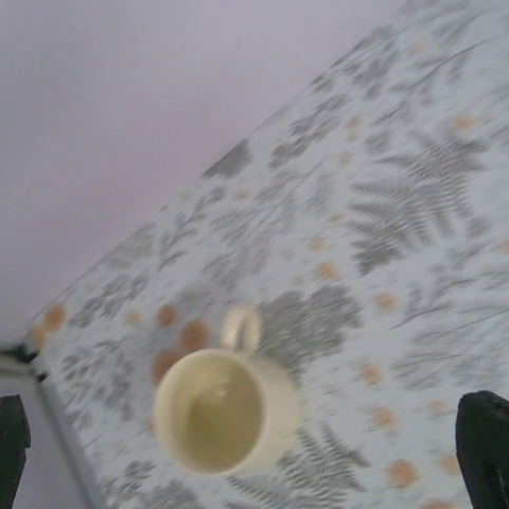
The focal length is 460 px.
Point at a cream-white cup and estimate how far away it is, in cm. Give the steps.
Position in the image: (226, 403)
Endpoints: (157, 432), (285, 371)
Size in the image = sqrt((285 - 157)^2 + (432 - 371)^2) = 142 px
Actual size: about 11.6 cm
Distance from the camera = focal length * actual size / size in the image = 460 * 11.6 / 142 = 37.6 cm
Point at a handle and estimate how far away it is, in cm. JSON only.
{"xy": [242, 322], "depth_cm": 43.5}
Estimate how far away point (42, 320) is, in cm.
52.1
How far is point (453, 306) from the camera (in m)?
0.38
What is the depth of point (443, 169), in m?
0.41
